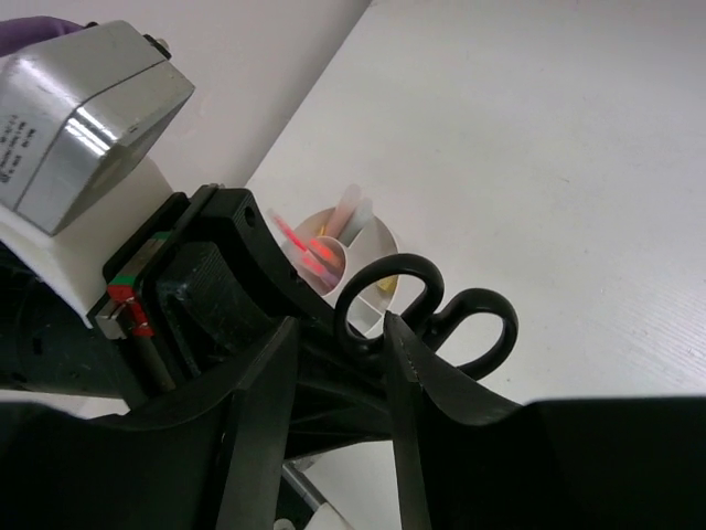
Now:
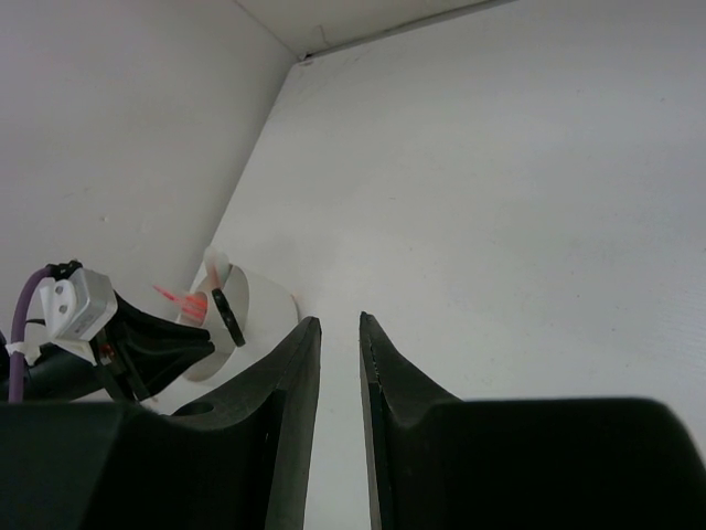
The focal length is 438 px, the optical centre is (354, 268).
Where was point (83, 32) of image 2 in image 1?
out of view
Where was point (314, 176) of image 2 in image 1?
[449, 109]
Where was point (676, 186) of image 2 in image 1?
out of view
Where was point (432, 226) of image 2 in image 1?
[626, 235]
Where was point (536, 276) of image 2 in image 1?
out of view
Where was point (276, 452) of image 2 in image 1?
on the gripper
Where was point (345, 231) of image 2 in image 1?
[494, 198]
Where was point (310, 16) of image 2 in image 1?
out of view
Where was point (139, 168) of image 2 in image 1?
[216, 26]
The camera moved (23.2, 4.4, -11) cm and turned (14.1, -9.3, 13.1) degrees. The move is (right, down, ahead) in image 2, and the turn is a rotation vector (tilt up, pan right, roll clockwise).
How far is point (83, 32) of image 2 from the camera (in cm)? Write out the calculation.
Match in image 1: out of view, so can't triangulate
Estimated depth ≈ 64.1 cm
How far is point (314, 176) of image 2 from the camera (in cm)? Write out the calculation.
Match in image 1: (449, 109)
Lens distortion: small
Without the rotation = (449, 109) rotated by (-14.1, 9.3, -13.1) degrees = (491, 194)
Shift in x = 491 - 314 = 177 px
Pixels from centre = 491 - 354 = 137 px
Depth = (focal length × move right - pixels from centre × move ahead) / shift = (438 × 23.2 - 137 × (-11)) / 177 = (10161.6 - (-1507)) / 177 = 11668.6 / 177 = 65.9 cm
